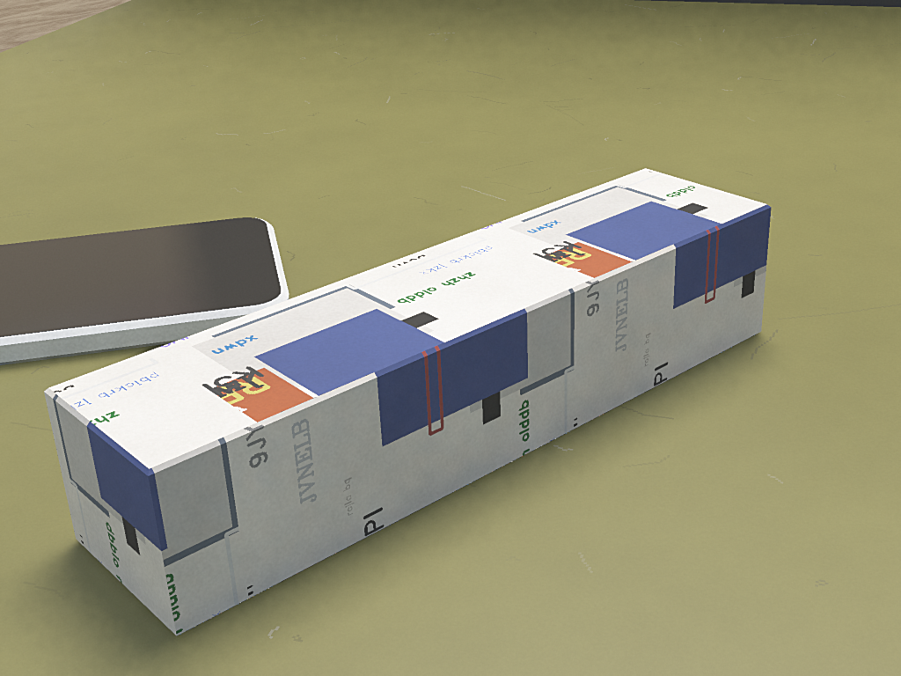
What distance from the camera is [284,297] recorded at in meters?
0.351

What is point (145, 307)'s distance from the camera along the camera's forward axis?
0.347 m

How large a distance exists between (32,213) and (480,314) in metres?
0.236

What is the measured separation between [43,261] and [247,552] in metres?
0.177

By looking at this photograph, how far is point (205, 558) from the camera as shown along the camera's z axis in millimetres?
232

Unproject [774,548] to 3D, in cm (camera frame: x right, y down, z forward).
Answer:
(6.5, 4.3, 25.1)

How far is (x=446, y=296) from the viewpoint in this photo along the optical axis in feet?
0.907

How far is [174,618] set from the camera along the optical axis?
0.759 feet

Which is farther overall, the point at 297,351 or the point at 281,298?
the point at 281,298

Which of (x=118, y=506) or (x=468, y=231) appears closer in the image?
(x=118, y=506)

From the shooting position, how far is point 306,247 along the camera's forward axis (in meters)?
0.402

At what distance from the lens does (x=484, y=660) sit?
0.225 metres

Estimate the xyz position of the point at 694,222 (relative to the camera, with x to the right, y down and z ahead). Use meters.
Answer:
(0.061, -0.029, 0.309)

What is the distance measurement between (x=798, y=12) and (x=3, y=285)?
46.8 cm

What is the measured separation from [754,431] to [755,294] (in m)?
0.050

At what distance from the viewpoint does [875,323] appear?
0.338m

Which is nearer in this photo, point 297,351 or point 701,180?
point 297,351
